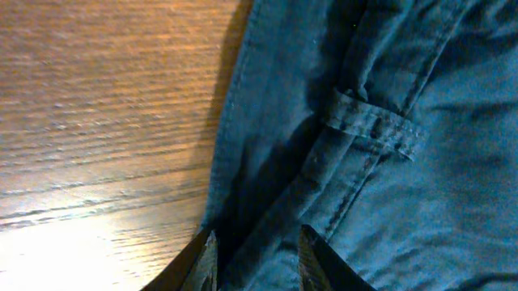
tool tip to the blue fabric seen at (367,145), distance please
Use m. Answer in JSON. Answer: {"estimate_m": 0.058}
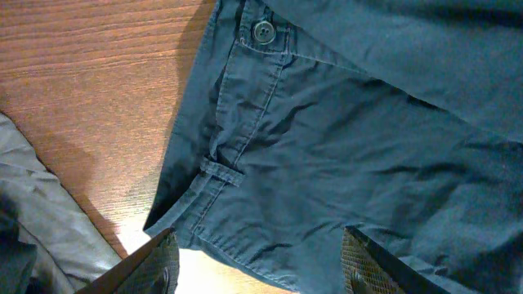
tool tip to the blue fabric seen at (347,125), distance please
Use m. Answer in JSON. Answer: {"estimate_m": 0.150}
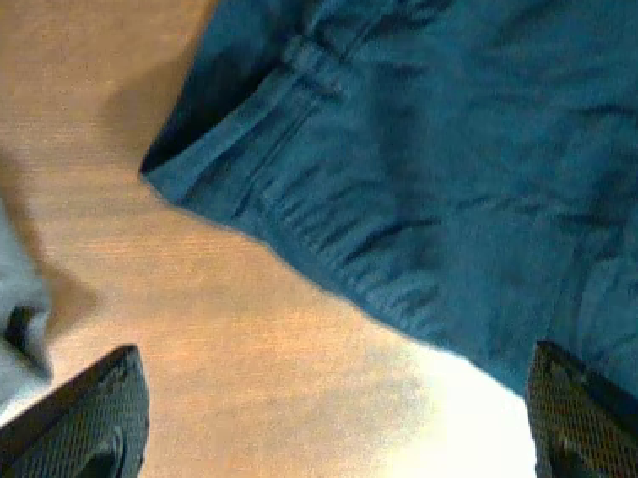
tool tip to the blue fabric seen at (525,117), distance please
Use m. Answer in JSON. Answer: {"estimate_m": 0.206}
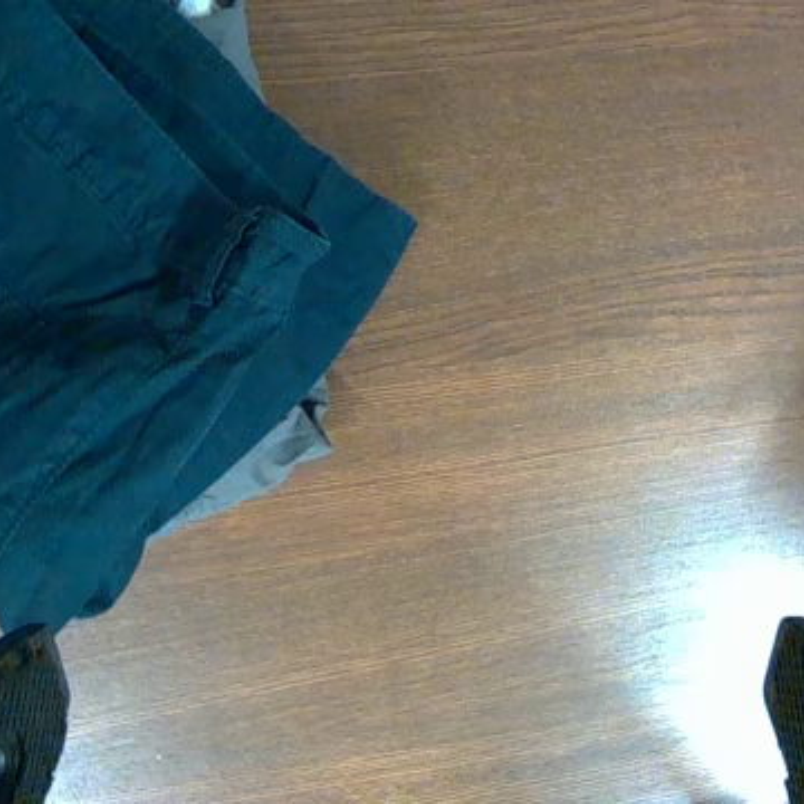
tool tip to the blue cloth seen at (50,264), distance please
Use m. Answer in JSON. Answer: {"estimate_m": 0.276}
